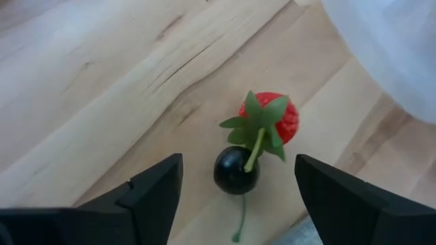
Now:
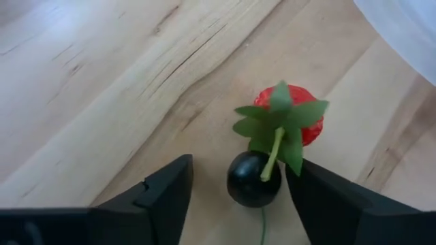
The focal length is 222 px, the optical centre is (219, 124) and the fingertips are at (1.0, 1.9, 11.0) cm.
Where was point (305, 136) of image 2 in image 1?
[282, 135]
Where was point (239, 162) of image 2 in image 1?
[224, 155]
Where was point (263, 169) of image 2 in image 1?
[246, 162]
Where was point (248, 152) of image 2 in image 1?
[233, 147]
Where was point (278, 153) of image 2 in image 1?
[259, 149]
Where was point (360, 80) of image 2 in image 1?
[335, 92]
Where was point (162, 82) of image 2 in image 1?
[164, 81]
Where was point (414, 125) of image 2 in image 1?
[378, 134]
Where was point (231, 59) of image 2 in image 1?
[225, 65]
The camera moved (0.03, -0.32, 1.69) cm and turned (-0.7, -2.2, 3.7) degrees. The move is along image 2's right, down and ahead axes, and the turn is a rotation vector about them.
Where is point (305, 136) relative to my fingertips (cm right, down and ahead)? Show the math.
Match in image 1: (282, 135)
Lens distortion: small
Without the rotation = (282, 135) rotated by (0.7, 2.2, -3.7) degrees = (292, 128)
Disparity in x = 292 - 305 = -13 px
Pixels from centre = 292 - 219 = 73 px
Depth = (focal length · move right - pixels from centre · move ahead) / disparity = (222 · 0.03 - 73 · 1.69) / (-13) = (6.66 - 123.37) / (-13) = -116.71 / (-13) = 9.0 cm
Right of the camera = (x - centre x) · depth / focal length = (305 - 219) · 9.0 / 222 = 3.5 cm
Down from the camera = (y - centre y) · depth / focal length = (136 - 124) · 9.0 / 222 = 0.5 cm
From the fingertips = (right, down, depth) - fingertips = (3.5, 0.5, 9.0) - (1.0, 1.9, 11.0) = (2.5, -1.4, -2.0) cm
Is that point where the fingertips would close? no
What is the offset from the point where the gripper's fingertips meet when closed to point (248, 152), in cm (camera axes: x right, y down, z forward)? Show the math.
Match in image 1: (233, 147)
Lens distortion: small
Without the rotation = (233, 147) rotated by (0.7, 2.2, -3.7) degrees = (243, 143)
Disparity in y = 143 - 152 = -9 px, too small to triangulate
Estimated depth ≈ 10.1 cm
Right of the camera = (x - centre x) · depth / focal length = (248 - 219) · 10.1 / 222 = 1.3 cm
Down from the camera = (y - centre y) · depth / focal length = (152 - 124) · 10.1 / 222 = 1.3 cm
From the fingertips = (right, down, depth) - fingertips = (1.3, 1.3, 10.1) - (1.0, 1.9, 11.0) = (0.3, -0.6, -0.9) cm
Is that point where the fingertips would close? yes
